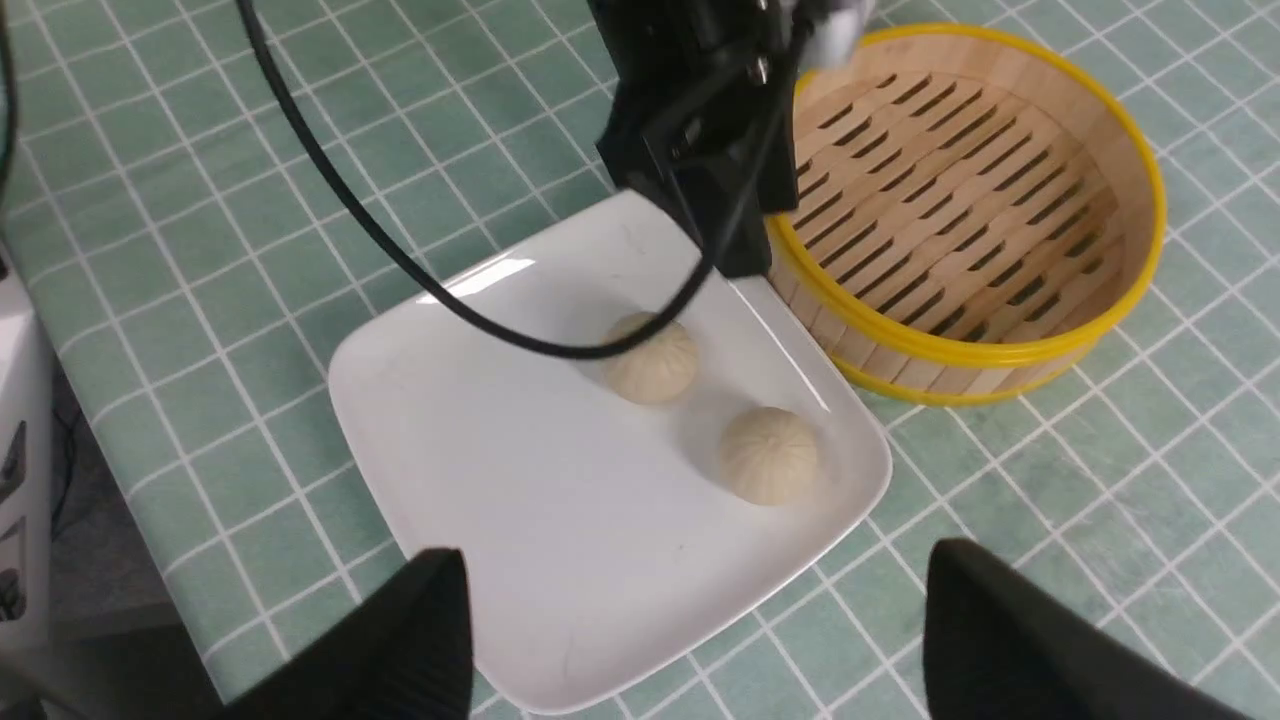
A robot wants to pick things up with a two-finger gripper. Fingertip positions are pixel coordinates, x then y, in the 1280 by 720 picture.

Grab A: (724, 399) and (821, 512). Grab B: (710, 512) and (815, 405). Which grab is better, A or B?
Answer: B

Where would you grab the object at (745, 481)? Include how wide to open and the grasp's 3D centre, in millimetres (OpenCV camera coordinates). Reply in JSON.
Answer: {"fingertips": [[765, 389], [770, 535]], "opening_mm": 81, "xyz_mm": [58, 44, 482]}

